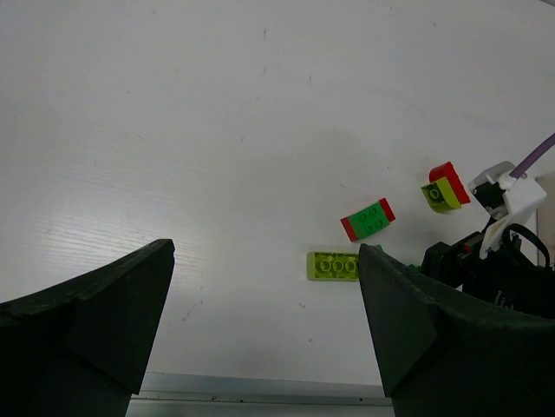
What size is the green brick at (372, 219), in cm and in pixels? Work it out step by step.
True size ≈ 4.3 cm
Edges: (353, 229), (385, 213)
Size in pixels = √((385 − 353)² + (229 − 213)²) = 36 px
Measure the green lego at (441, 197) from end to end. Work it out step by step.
True size ≈ 4.3 cm
Edges: (433, 181), (448, 210)
Size in pixels = √((448 − 433)² + (210 − 181)²) = 33 px
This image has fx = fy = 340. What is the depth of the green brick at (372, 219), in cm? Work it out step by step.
Depth = focal length × true size / size in pixels = 340 × 4.3 / 36 = 40.6 cm
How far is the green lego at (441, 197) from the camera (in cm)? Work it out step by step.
Depth = focal length × true size / size in pixels = 340 × 4.3 / 33 = 44.3 cm
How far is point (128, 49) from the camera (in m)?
0.398
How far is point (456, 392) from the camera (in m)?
0.069
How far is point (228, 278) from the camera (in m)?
0.381
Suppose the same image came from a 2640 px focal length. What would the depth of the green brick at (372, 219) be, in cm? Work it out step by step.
Depth = focal length × true size / size in pixels = 2640 × 4.3 / 36 = 315.3 cm
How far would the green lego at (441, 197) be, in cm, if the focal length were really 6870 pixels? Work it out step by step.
Depth = focal length × true size / size in pixels = 6870 × 4.3 / 33 = 895.2 cm
